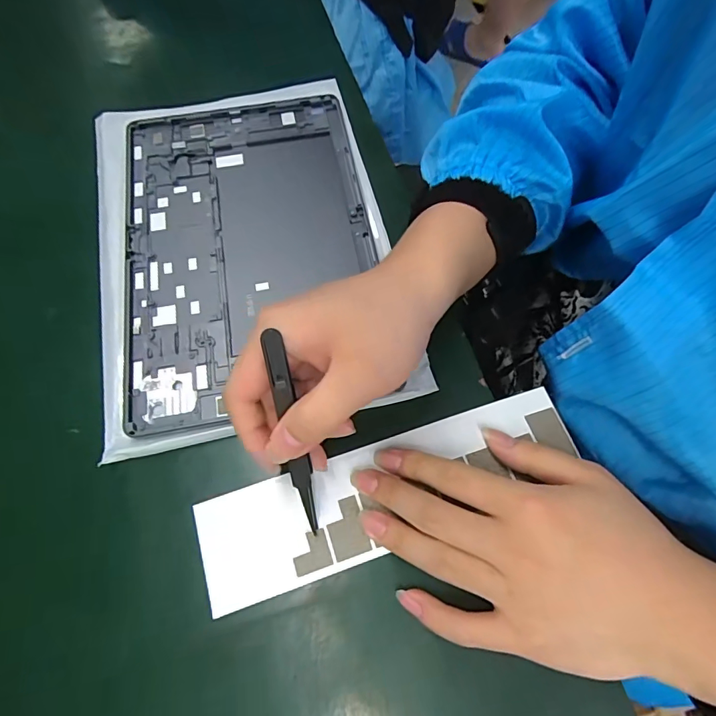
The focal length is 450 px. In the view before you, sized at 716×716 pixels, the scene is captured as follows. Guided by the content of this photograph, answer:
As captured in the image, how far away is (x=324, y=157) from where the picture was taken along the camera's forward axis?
0.356m

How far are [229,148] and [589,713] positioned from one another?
417mm

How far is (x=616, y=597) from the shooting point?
20.3 centimetres

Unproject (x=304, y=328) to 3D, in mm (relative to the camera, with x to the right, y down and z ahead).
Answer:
(-24, -14, 207)

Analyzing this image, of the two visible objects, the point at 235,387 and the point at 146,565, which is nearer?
the point at 235,387

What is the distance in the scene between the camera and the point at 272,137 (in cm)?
35.8

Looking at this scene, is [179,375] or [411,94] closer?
[179,375]

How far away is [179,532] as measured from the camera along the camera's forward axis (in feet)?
0.815

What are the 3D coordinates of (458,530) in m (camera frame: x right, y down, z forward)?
(0.049, 0.084, 0.222)

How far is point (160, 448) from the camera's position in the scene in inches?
10.27

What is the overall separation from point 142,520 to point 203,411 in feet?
0.221

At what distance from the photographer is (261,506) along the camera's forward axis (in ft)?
0.828

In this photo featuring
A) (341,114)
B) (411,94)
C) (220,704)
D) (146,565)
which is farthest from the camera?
(411,94)

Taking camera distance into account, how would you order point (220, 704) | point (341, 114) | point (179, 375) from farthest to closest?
point (341, 114)
point (179, 375)
point (220, 704)

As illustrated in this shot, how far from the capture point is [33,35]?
575 mm

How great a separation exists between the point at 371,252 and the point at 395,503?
16.7 cm

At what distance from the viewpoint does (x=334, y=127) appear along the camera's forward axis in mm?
359

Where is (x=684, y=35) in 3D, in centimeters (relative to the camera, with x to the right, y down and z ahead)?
(14.6, -14.5, 20.4)

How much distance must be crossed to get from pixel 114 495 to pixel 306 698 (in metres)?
0.148

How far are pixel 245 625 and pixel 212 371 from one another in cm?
14.1

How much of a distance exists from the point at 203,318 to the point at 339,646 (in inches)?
8.08

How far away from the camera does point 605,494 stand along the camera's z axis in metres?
0.220

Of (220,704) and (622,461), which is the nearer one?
(220,704)
